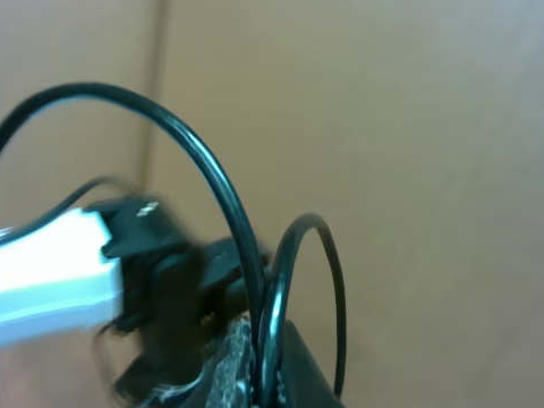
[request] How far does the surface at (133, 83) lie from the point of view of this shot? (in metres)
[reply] 0.875 m
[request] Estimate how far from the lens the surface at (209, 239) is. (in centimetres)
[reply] 84.2 cm
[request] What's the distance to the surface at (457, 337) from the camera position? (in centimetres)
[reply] 50.8 cm
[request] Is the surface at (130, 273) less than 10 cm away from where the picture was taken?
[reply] no
